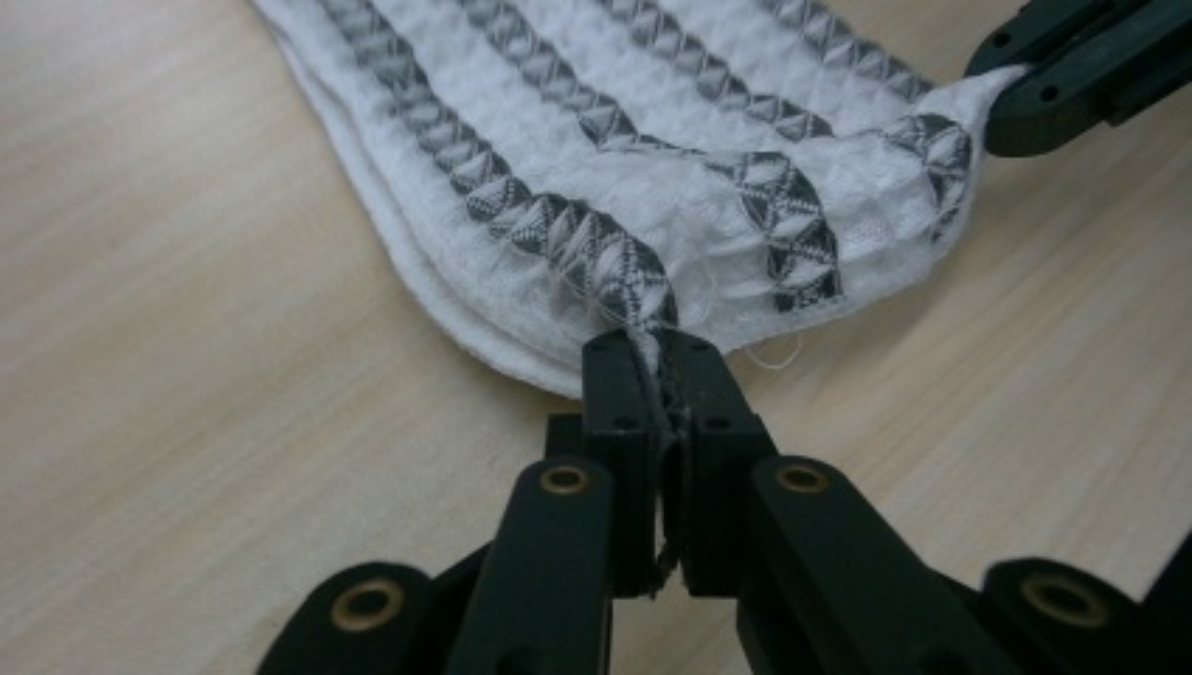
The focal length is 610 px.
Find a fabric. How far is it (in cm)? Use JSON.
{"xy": [639, 164], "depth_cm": 11.5}
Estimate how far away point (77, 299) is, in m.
0.14
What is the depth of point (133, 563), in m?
0.12
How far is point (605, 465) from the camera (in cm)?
7.5
